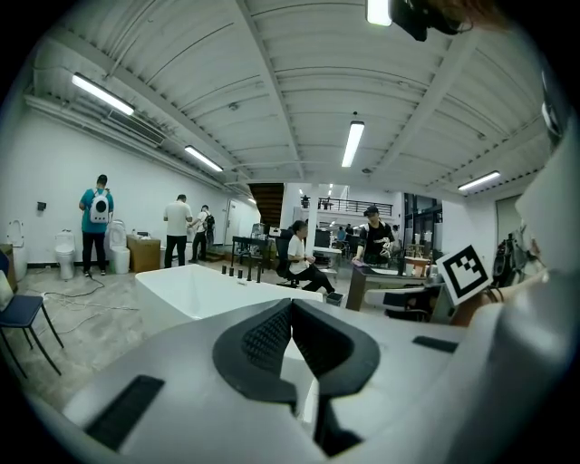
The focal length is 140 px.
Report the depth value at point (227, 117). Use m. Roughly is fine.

1.82 m

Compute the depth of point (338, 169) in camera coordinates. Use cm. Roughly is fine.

340 cm

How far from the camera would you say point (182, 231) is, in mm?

2300 mm

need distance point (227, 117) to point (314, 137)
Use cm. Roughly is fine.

163 cm

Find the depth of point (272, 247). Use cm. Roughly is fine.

406 cm

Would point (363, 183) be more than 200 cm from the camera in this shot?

Yes

